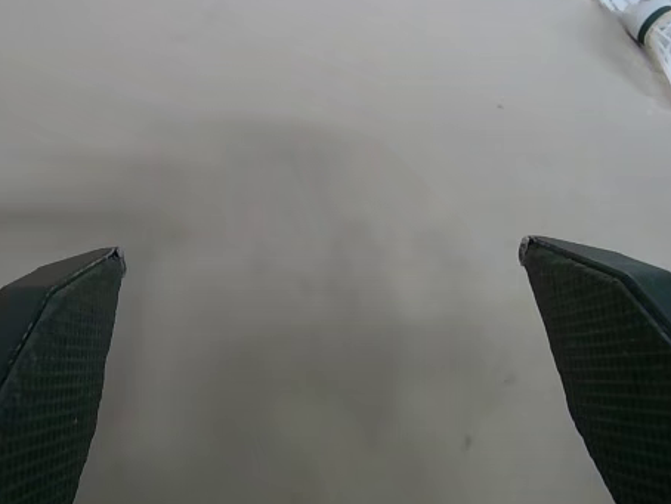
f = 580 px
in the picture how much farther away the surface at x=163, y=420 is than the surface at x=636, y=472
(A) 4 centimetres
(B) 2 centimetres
(B)
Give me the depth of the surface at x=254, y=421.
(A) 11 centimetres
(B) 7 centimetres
(A)
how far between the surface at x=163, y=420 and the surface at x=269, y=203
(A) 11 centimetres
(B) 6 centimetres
(B)
